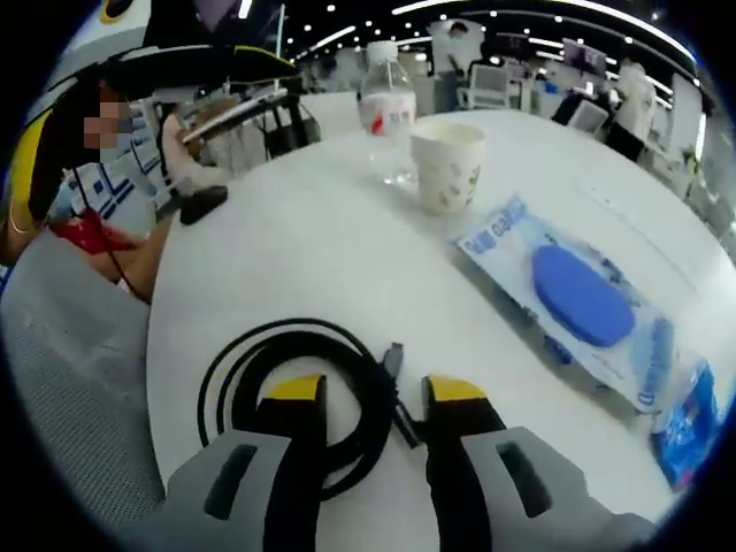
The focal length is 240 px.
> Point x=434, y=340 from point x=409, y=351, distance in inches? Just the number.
0.6
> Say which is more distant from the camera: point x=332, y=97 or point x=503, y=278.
point x=332, y=97
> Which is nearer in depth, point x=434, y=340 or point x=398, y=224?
point x=434, y=340
